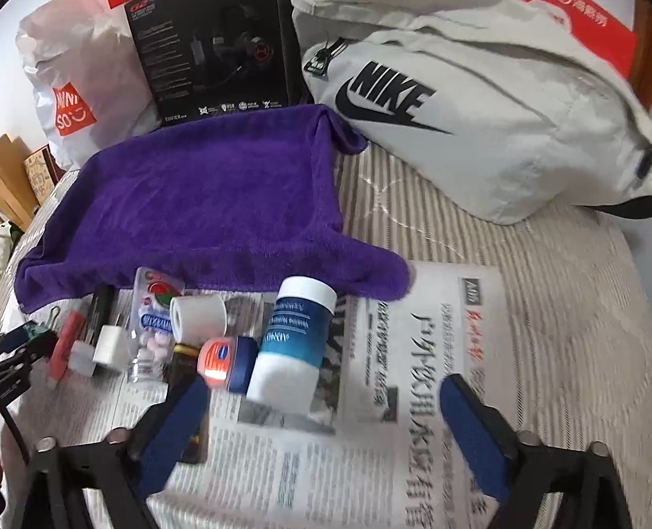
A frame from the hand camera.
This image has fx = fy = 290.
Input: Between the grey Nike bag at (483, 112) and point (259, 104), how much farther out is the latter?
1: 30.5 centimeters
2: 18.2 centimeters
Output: 2
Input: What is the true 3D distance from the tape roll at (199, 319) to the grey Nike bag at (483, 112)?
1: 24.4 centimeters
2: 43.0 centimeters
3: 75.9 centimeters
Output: 1
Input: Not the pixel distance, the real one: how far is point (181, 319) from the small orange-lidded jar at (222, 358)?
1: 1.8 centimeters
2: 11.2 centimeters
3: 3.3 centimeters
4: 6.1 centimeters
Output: 3
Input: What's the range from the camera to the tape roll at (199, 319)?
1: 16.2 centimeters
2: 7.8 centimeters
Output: 1
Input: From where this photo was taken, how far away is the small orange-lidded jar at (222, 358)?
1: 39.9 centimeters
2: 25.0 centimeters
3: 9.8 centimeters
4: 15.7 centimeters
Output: 4
